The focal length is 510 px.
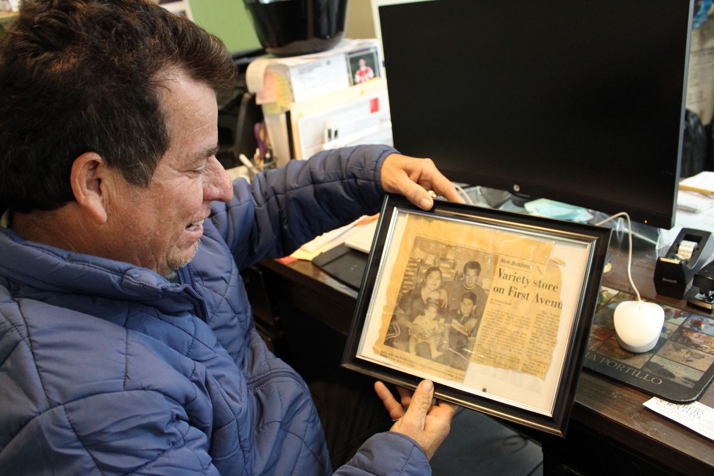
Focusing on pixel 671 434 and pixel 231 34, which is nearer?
pixel 671 434

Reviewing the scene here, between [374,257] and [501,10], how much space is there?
0.53 m

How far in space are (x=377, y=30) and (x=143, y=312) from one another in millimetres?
1507

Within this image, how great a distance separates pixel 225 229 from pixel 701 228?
97cm

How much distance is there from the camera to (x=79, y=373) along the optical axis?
22.6 inches

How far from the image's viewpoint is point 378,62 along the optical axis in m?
1.75

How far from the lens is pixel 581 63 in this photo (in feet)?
2.96

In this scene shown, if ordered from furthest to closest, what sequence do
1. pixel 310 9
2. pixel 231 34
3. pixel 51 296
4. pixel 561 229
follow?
pixel 231 34 > pixel 310 9 > pixel 561 229 > pixel 51 296

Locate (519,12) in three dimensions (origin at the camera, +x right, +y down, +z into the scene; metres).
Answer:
(0.30, -0.42, 0.95)

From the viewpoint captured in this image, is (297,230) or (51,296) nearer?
(51,296)

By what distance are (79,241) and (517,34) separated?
828mm

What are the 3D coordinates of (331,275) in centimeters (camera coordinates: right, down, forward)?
(-6, 8, 113)

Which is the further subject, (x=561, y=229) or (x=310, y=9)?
(x=310, y=9)

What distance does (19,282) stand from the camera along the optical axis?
0.64 meters

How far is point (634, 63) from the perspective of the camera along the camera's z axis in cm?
83

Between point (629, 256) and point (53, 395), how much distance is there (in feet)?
2.92

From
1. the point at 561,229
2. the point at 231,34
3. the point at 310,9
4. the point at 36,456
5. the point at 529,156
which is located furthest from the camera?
the point at 231,34

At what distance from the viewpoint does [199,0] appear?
2244mm

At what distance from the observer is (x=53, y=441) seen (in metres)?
0.54

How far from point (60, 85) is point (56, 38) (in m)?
0.06

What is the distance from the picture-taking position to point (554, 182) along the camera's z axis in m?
1.05

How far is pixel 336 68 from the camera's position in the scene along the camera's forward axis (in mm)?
1627

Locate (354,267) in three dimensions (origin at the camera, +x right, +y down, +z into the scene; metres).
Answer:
(-0.01, 0.07, 1.14)
